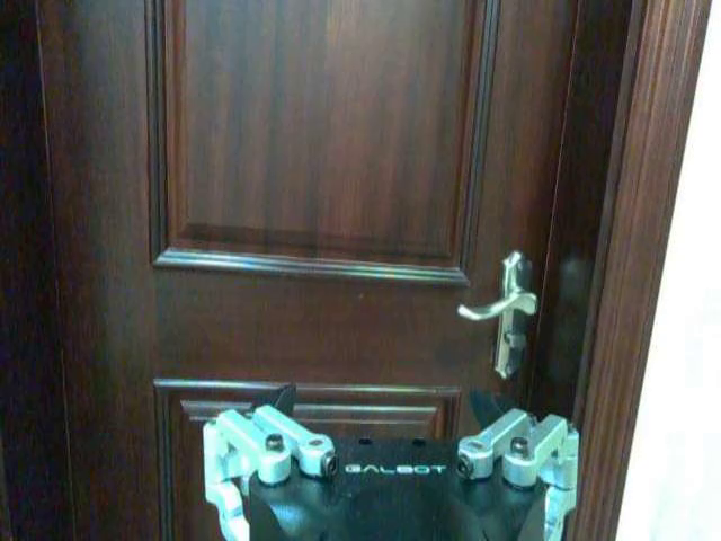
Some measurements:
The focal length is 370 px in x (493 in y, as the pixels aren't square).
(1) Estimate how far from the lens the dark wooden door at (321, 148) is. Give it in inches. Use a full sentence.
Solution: From the viewpoint of this photo, the dark wooden door at (321, 148) is 18.9 inches away.
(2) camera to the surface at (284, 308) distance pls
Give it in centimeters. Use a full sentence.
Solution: Along the camera's viewing axis, the surface at (284, 308) is 50.1 centimeters out.
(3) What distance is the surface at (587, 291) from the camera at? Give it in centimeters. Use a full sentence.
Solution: The surface at (587, 291) appears at a camera distance of 45.2 centimeters.
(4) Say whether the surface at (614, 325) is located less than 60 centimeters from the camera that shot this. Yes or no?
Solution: Yes
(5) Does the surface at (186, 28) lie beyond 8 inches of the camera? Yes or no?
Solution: Yes
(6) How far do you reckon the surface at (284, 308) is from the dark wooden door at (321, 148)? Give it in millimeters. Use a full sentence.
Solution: The distance separating the surface at (284, 308) and the dark wooden door at (321, 148) is roughly 169 millimeters.
